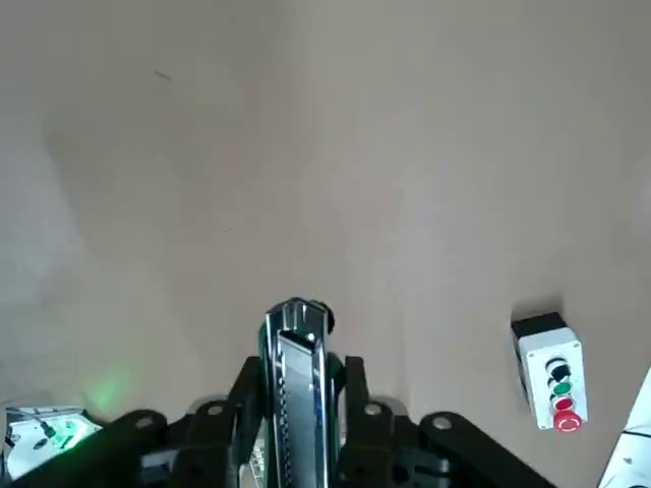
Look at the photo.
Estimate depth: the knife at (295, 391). 13.8 cm
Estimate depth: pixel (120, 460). 9.2 cm
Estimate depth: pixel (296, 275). 56.6 cm
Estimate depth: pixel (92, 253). 56.7 cm
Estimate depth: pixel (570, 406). 56.3 cm
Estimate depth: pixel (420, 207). 50.9 cm
